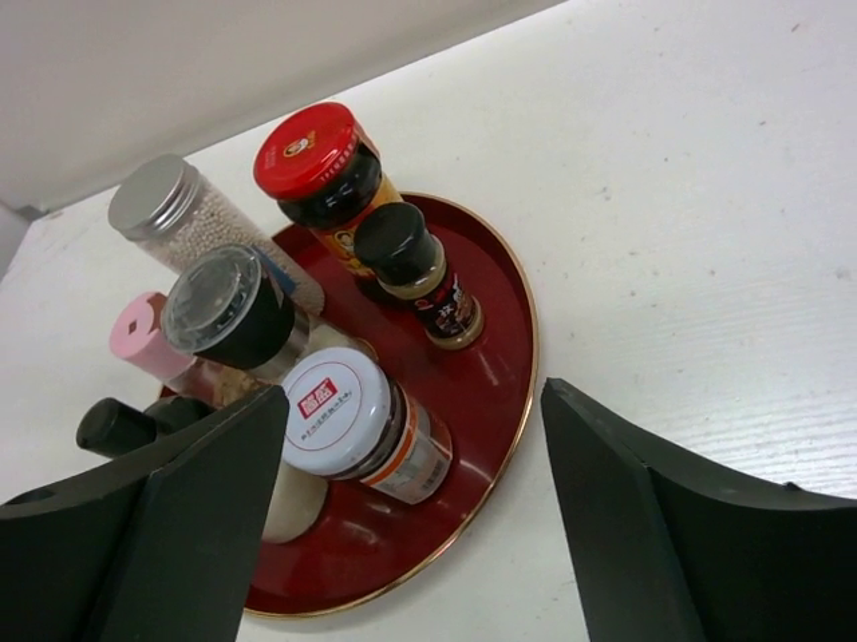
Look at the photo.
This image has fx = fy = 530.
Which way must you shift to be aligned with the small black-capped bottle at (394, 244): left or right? left
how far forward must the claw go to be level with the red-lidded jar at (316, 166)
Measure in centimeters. 15.9
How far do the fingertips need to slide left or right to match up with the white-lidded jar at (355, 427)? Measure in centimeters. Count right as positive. -2.9
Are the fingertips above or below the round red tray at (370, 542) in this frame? Above.
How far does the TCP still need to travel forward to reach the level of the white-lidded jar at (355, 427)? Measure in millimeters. 36
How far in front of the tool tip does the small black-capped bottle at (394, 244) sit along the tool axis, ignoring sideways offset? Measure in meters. 0.122
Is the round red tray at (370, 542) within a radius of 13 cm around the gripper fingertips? No.
